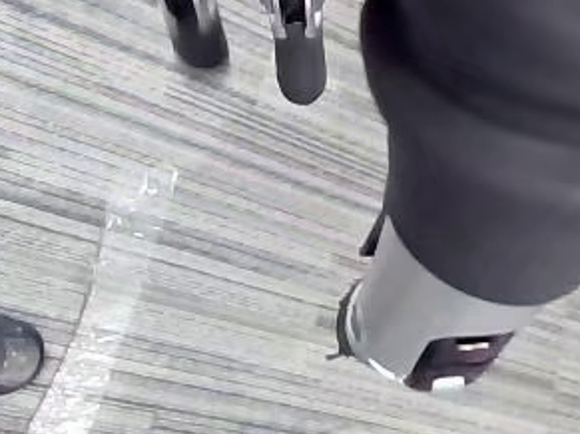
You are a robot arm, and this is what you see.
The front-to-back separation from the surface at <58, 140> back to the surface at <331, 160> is 88 millimetres.
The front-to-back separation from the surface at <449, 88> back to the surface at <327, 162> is 595 millimetres.
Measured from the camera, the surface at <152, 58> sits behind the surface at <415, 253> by 512 millimetres.
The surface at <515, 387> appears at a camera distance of 722 millimetres.
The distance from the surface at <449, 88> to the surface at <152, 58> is 576 millimetres.
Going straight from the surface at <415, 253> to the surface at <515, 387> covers 713 millimetres.
